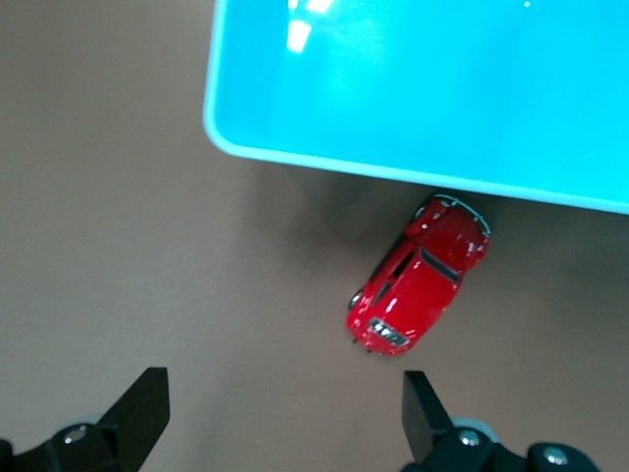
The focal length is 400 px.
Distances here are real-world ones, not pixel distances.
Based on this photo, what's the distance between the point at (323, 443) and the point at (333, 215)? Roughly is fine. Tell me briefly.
Estimated: 159 mm.

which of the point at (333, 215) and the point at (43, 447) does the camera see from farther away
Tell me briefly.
That's the point at (333, 215).

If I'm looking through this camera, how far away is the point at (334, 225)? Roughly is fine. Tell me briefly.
Depth: 261 mm.

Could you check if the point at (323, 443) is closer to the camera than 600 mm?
yep

